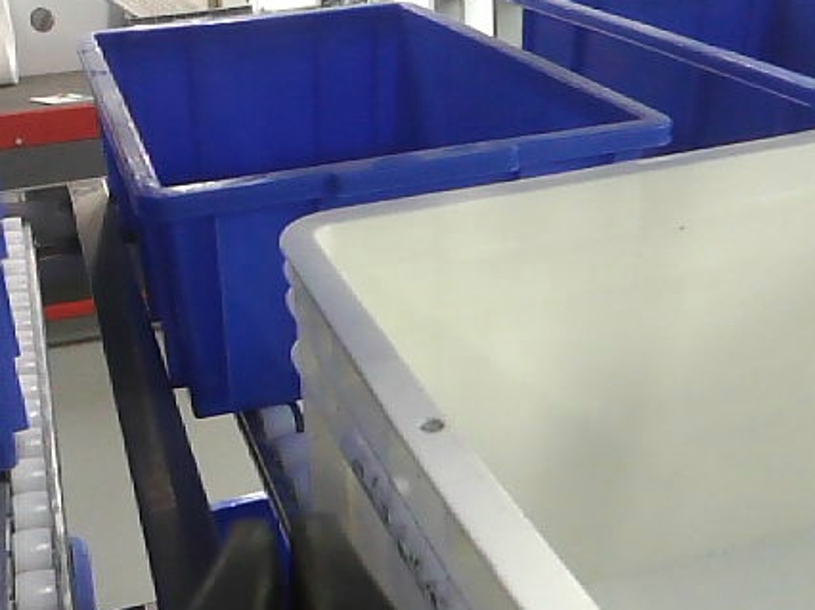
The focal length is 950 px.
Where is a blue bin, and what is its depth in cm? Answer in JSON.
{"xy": [243, 127], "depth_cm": 100.5}
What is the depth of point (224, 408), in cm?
63.9
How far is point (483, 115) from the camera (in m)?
0.827
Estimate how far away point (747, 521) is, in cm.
48.9
